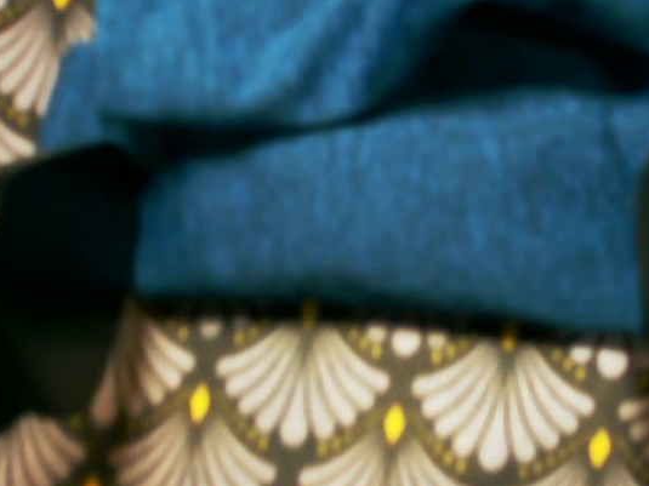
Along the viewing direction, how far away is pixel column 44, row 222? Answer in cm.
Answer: Around 8.2 cm.
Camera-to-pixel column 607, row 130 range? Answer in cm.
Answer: The camera is 9.6 cm from pixel column 607, row 130.
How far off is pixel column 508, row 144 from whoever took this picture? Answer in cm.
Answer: The depth is 11.1 cm.
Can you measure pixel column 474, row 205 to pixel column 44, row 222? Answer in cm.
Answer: Around 6.8 cm.
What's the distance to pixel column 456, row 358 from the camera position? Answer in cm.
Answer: Estimated at 12.4 cm.
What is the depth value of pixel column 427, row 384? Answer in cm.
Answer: 12.5 cm.
